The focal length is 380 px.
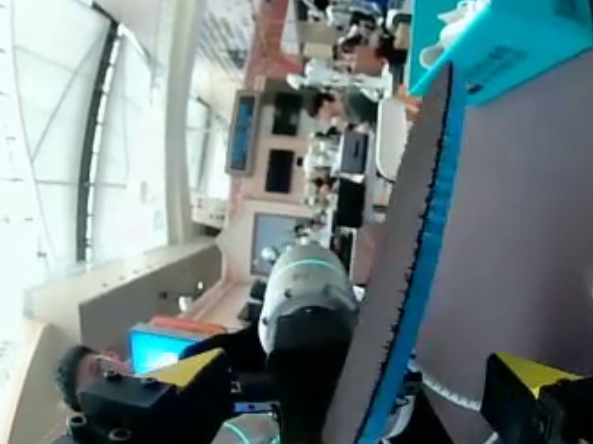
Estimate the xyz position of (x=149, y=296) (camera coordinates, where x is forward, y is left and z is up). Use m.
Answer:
(7.357, 3.098, -1.520)

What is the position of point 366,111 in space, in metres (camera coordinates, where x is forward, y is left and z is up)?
(2.866, -0.538, 0.877)

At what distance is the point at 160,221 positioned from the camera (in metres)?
7.809

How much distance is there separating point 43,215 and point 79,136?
189.0 centimetres

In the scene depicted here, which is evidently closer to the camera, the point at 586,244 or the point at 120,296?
the point at 586,244

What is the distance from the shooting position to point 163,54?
6.623 metres

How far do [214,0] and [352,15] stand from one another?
3.259m

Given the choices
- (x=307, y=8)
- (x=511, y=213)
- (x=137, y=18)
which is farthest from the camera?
(x=137, y=18)

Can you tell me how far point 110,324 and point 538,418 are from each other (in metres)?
8.228

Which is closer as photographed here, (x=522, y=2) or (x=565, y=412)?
(x=565, y=412)

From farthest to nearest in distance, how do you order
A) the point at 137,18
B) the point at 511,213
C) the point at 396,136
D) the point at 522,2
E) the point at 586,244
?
the point at 137,18 → the point at 396,136 → the point at 511,213 → the point at 586,244 → the point at 522,2

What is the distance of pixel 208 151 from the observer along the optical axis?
7757 mm

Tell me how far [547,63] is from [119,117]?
8593mm

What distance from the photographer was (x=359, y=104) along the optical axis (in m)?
2.916

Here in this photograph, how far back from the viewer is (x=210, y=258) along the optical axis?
7.784m

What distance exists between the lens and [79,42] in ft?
21.438

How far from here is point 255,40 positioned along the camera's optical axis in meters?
6.302

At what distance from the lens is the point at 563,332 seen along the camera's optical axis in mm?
335

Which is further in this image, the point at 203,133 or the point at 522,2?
the point at 203,133

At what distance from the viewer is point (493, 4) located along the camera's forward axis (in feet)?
0.959

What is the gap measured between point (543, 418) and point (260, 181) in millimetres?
7135

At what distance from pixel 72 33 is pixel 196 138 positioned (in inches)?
149.58

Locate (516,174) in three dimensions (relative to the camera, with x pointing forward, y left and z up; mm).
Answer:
(485, -322, 71)
